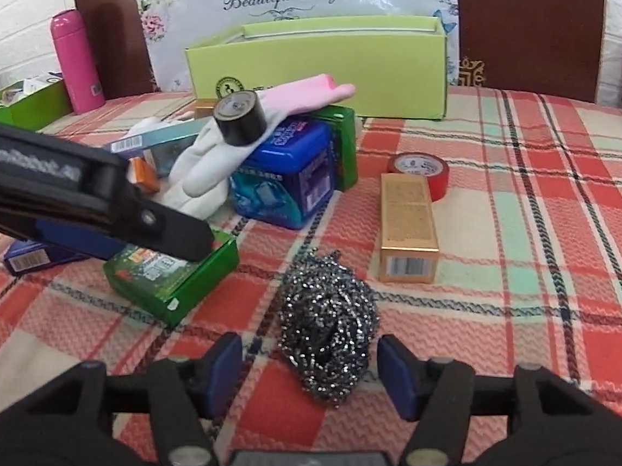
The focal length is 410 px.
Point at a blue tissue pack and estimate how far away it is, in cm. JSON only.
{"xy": [280, 186], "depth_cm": 24.7}
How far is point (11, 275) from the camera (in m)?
0.253
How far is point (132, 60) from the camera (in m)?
0.606
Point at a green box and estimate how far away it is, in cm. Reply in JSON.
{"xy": [163, 284], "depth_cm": 20.0}
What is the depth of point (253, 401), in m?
0.167
